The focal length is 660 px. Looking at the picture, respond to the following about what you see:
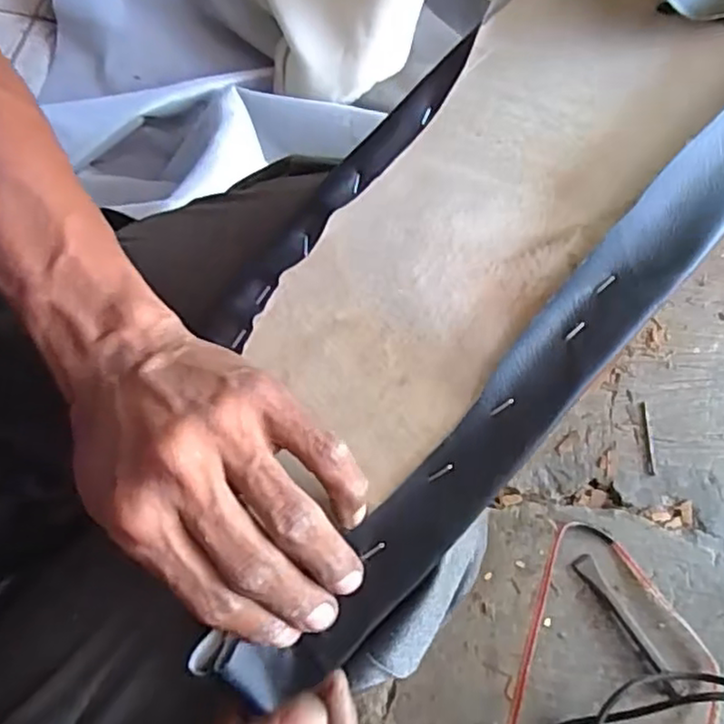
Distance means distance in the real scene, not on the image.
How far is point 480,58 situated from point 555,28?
4.3 centimetres

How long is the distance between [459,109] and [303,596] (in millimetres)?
234

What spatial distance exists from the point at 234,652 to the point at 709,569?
0.507m

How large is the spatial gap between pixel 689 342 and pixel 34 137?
625 millimetres

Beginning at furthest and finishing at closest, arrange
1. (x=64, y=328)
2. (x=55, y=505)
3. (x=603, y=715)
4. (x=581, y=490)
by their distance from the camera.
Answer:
(x=581, y=490) → (x=603, y=715) → (x=55, y=505) → (x=64, y=328)

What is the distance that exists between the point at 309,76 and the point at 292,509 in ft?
1.865

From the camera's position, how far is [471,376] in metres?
0.285

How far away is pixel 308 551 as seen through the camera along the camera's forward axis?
0.857 feet

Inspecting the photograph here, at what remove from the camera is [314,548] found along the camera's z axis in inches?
10.30

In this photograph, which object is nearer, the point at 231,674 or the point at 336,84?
the point at 231,674

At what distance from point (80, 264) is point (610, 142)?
24.9 centimetres

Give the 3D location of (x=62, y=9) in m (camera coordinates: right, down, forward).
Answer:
(-0.348, -0.415, 0.785)

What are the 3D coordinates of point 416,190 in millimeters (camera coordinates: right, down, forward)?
(28, -84, 313)

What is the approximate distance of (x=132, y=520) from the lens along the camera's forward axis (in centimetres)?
24.7

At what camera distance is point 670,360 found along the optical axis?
672 mm

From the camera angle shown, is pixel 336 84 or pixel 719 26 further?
pixel 336 84

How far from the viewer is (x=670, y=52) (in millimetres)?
297

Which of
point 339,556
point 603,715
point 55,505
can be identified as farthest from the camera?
point 603,715

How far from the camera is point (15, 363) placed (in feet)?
1.423

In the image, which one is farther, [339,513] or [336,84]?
[336,84]

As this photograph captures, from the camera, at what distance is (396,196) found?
1.032 ft

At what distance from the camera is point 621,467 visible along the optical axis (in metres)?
0.648

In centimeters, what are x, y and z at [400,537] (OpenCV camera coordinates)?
(1.8, 7.4, 28.7)
